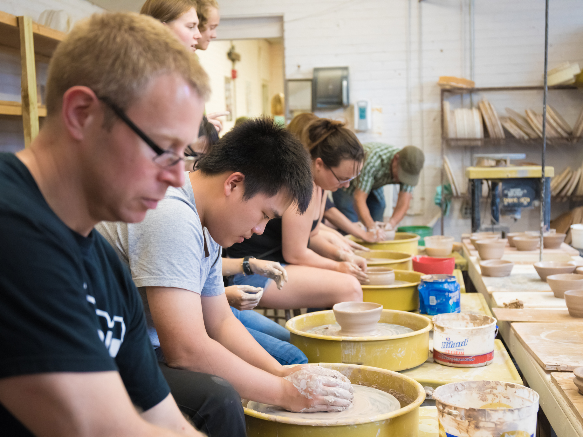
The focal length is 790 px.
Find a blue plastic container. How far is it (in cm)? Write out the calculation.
Location: (439, 294)
Edge pixels: (419, 299), (459, 289)
Apparent span = sqrt((459 - 419)^2 + (299 - 289)^2) = 41 px
True span ≈ 17.2 cm
Distance from the camera = focal length * true span / apparent span = 790 * 17.2 / 41 = 331.4 cm
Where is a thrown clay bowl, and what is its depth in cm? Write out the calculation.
Location: (357, 317)
Edge pixels: (334, 316), (380, 318)
Apparent span = sqrt((380 - 334)^2 + (318 - 316)^2) = 46 px
True span ≈ 17.6 cm
Distance from the camera = focal length * true span / apparent span = 790 * 17.6 / 46 = 302.3 cm
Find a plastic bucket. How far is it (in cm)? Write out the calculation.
Location: (463, 340)
Edge pixels: (433, 339), (493, 340)
Apparent span = sqrt((493 - 433)^2 + (340 - 339)^2) = 60 px
True span ≈ 21.6 cm
Distance from the camera = focal length * true span / apparent span = 790 * 21.6 / 60 = 284.4 cm
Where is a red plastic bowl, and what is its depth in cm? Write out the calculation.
Location: (434, 265)
Edge pixels: (413, 264), (454, 266)
Apparent span = sqrt((454 - 413)^2 + (266 - 264)^2) = 41 px
True span ≈ 21.1 cm
Distance from the camera = focal length * true span / apparent span = 790 * 21.1 / 41 = 406.6 cm
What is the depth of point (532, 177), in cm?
547.3
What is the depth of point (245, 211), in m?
2.599
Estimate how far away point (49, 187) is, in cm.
184.9
